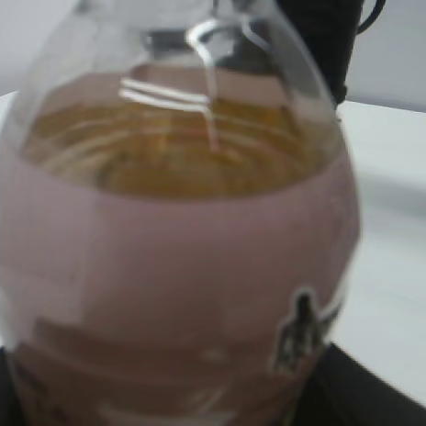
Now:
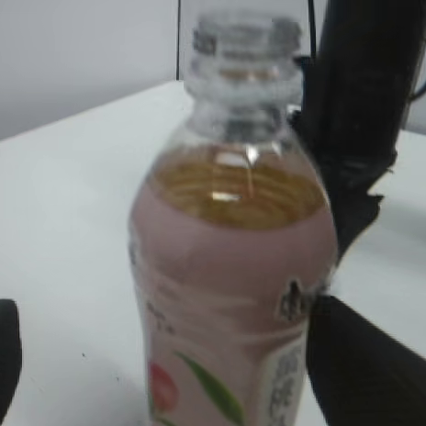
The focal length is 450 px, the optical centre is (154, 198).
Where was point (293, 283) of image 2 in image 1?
[302, 299]
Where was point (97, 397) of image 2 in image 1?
out of view
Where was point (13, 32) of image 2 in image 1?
out of view
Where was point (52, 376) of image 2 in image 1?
out of view
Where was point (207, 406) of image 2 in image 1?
out of view
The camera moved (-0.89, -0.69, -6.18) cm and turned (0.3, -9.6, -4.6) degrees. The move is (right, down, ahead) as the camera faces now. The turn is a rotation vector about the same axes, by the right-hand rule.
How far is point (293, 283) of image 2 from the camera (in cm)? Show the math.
In image 1: (302, 299)
Lens distortion: small
Corrected for the turn = (302, 299) rotated by (-0.3, 9.6, 4.6) degrees = (382, 324)
Parallax in x = 382 - 293 = 89 px
Pixels from centre = 382 - 154 = 228 px
Depth = (focal length * move right - pixels from centre * move ahead) / parallax = (450 * (-0.89) - 228 * (-6.18)) / 89 = (-400.5 - (-1409.04)) / 89 = 1008.54 / 89 = 11.3 cm
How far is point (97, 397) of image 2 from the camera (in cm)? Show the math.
In image 1: out of view, so can't triangulate
Depth by eye ≈ 25.5 cm
